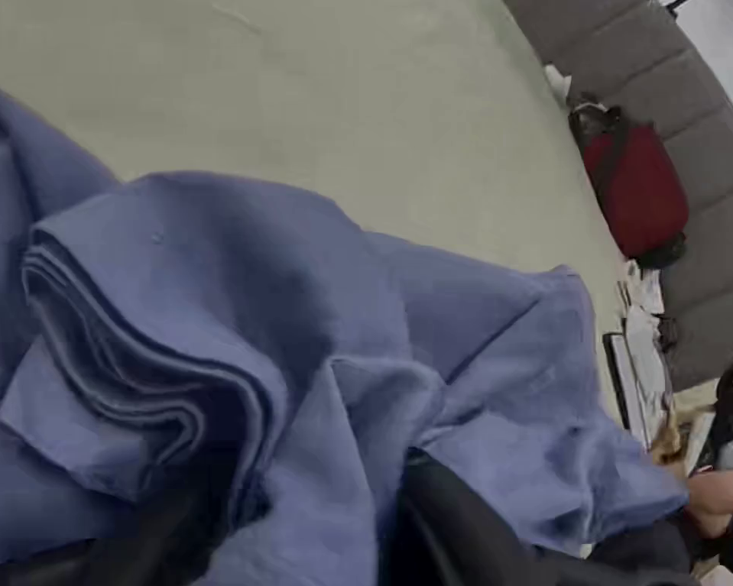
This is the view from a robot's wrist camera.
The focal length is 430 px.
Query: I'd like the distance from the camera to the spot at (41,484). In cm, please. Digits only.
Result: 7
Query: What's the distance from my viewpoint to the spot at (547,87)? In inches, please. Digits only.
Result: 32
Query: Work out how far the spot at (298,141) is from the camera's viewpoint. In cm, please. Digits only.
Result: 18
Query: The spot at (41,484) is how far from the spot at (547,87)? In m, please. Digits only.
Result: 0.98
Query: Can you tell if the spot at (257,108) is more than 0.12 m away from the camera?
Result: yes
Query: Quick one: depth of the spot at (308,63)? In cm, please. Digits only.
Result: 21
